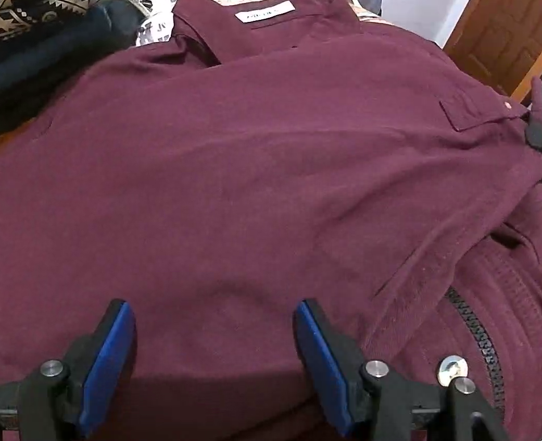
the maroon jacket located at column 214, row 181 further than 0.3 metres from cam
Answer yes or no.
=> no
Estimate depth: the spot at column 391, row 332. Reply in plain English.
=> About 0.111 metres from the camera.
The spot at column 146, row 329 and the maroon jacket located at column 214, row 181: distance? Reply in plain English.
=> approx 0.071 metres
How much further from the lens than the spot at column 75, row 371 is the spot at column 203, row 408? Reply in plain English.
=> About 0.036 metres.
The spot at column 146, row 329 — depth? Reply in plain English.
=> Looks like 0.113 metres.
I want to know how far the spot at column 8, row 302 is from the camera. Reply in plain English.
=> I'd estimate 0.121 metres.
